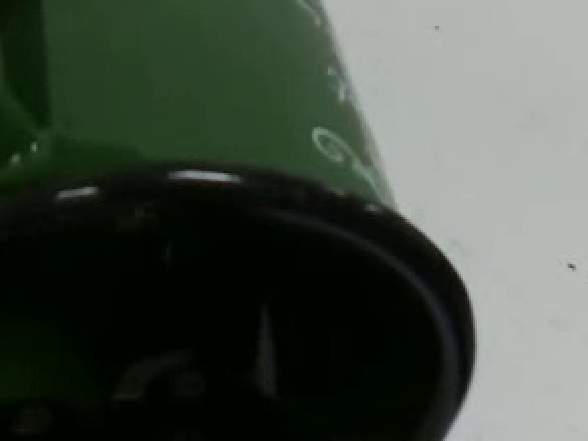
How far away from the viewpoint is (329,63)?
7.43 inches

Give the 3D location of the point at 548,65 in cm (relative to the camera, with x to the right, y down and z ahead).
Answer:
(12.1, -7.4, 57.3)

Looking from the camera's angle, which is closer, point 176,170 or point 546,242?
point 176,170

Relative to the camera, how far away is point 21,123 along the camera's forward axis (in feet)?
0.496

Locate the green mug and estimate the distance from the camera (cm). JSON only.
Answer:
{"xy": [152, 99], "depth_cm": 16.0}

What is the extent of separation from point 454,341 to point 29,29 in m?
0.074

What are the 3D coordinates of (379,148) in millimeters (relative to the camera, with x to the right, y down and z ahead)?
(37, -31, 520)

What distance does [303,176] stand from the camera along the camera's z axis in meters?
0.152

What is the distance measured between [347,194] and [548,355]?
0.339 m

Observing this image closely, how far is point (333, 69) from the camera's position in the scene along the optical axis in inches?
7.42

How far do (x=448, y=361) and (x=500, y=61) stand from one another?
1.340 feet

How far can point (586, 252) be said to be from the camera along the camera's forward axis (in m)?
0.508

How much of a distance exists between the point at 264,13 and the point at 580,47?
42.7cm

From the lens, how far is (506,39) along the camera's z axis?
0.578 m

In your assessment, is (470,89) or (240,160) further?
(470,89)

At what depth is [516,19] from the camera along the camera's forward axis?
58.9cm

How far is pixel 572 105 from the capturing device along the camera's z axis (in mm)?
559

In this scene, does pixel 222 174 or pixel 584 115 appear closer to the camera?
pixel 222 174
